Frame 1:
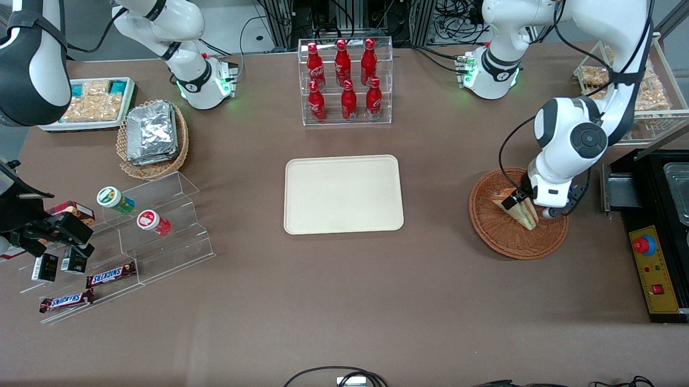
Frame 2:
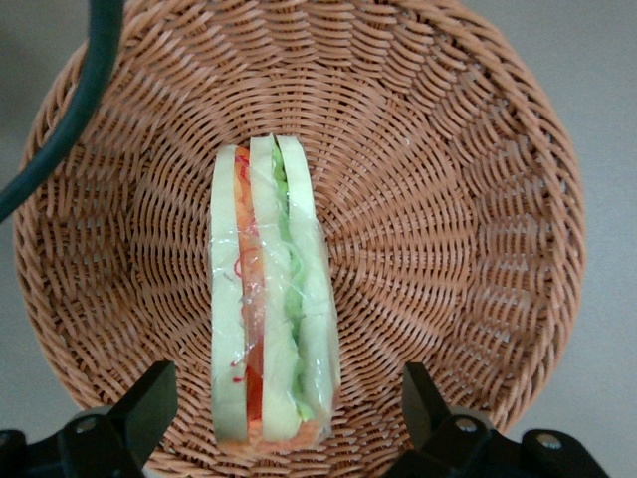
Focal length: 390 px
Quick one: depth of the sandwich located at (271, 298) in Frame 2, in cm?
about 15.2 cm

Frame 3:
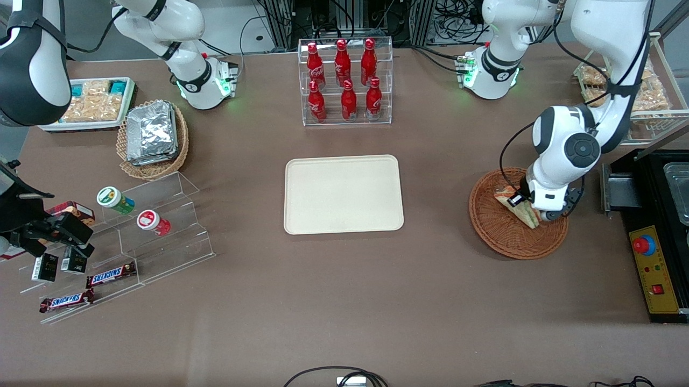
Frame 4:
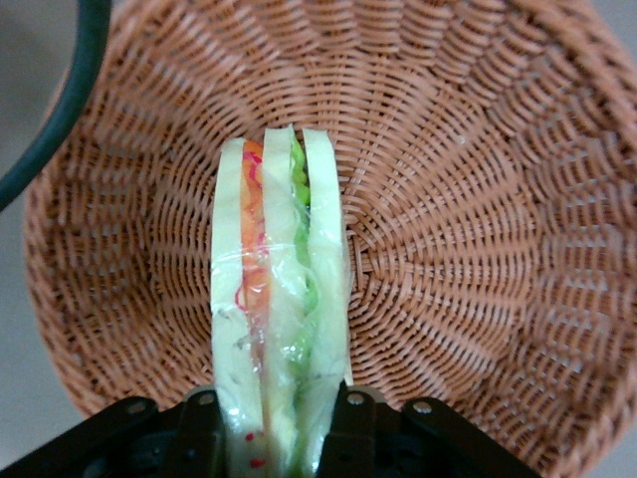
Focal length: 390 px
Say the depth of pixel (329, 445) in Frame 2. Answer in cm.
about 24.2 cm

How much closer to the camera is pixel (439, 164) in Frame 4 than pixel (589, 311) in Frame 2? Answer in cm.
5.6 cm

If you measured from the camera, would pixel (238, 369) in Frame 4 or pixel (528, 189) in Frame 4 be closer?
pixel (238, 369) in Frame 4

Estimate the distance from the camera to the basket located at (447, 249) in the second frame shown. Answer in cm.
about 23.2 cm

